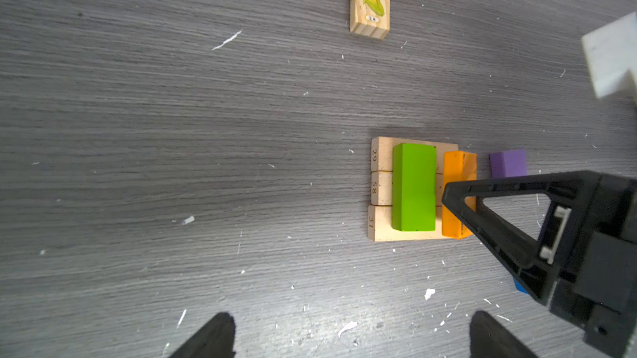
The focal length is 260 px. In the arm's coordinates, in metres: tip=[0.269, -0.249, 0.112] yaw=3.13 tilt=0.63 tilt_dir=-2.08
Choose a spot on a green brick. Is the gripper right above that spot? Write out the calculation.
Green brick: at (415, 157)
Spot straight below the gripper: (299, 267)
Offset right in the picture ≈ 0.079 m
Offset up in the picture ≈ 0.074 m
Picture right, in the arm's axes = (cos(yaw), sin(yaw)) = (cos(3.13), sin(3.13)) = (-1.000, 0.012)
Picture up, in the arm's axes = (-sin(yaw), cos(yaw)) = (-0.012, -1.000)
Move = offset right × picture right + offset up × picture up = 0.079 × (-1.000, 0.012) + 0.074 × (-0.012, -1.000) = (-0.080, -0.073) m
New position = tip + move = (0.269, -0.249) + (-0.080, -0.073) = (0.189, -0.322) m
Distance to move = √((-0.080)² + (-0.073)²) = 0.108 m
Lined up (within 0.02 m)? 0.108 ≥ 0.02, so no
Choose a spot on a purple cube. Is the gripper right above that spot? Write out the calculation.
Purple cube: at (507, 162)
Spot straight below the gripper: (299, 267)
Offset right in the picture ≈ 0.186 m
Offset up in the picture ≈ 0.077 m
Picture right, in the arm's axes = (cos(yaw), sin(yaw)) = (cos(3.13), sin(3.13)) = (-1.000, 0.012)
Picture up, in the arm's axes = (-sin(yaw), cos(yaw)) = (-0.012, -1.000)
Move = offset right × picture right + offset up × picture up = 0.186 × (-1.000, 0.012) + 0.077 × (-0.012, -1.000) = (-0.187, -0.075) m
New position = tip + move = (0.269, -0.249) + (-0.187, -0.075) = (0.082, -0.324) m
Distance to move = √((-0.187)² + (-0.075)²) = 0.201 m
Lined up (within 0.02 m)? 0.201 ≥ 0.02, so no
